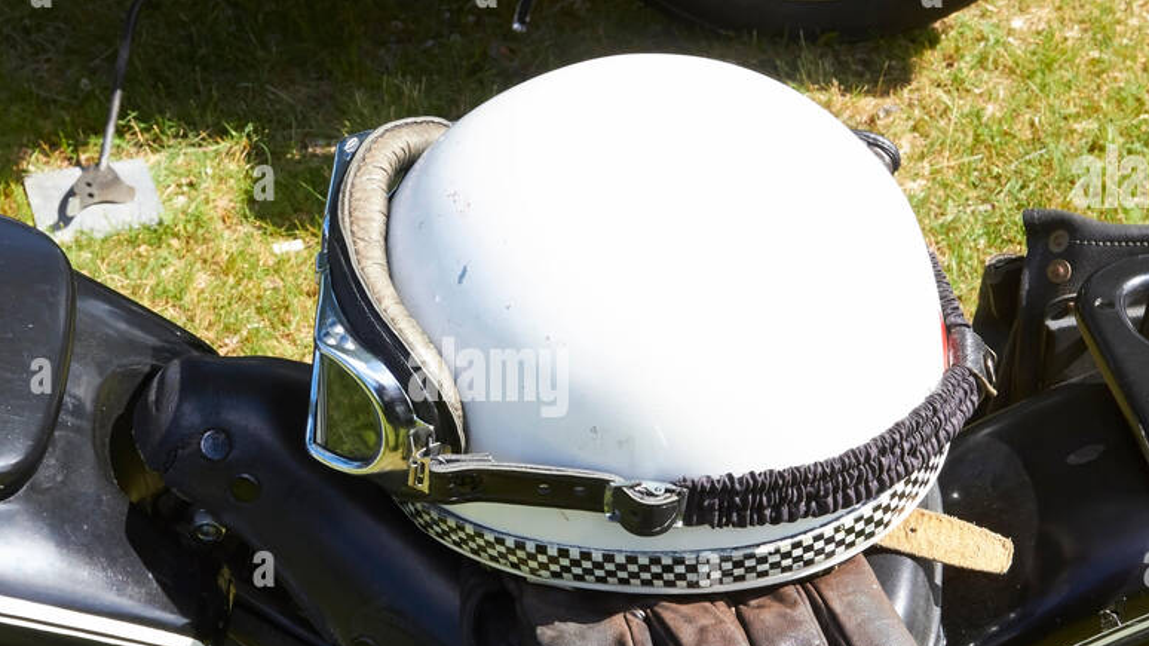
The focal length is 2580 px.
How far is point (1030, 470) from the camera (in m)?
1.273
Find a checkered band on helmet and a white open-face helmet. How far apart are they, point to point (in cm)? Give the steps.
Checkered band on helmet: pixel (683, 563), depth ≈ 111.2 cm
White open-face helmet: pixel (640, 333), depth ≈ 106.4 cm
Gap across the image ≈ 9.9 cm
Depth gap = 111.2 - 106.4 = 4.8 cm
Distance = √(gap across the image² + depth gap²) = √(9.9² + 4.8²) = 11.0 cm
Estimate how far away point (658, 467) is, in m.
1.078
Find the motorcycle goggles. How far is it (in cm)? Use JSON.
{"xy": [429, 425], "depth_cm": 108.6}
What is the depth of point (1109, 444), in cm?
125.8
